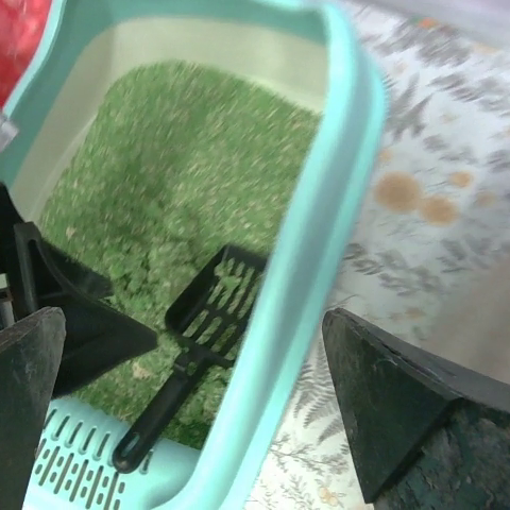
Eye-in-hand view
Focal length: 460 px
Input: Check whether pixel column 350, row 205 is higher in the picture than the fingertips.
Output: Yes.
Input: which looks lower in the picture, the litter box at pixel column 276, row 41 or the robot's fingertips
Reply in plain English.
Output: The robot's fingertips are lower in the picture.
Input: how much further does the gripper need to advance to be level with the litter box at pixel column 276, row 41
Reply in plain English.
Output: The litter box lies ahead of the gripper tips, along the gripper axis, by 35.6 centimeters.
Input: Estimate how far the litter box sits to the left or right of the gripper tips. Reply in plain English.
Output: Measured left/right from the fingertips, the litter box sits 7.7 centimeters to the right.
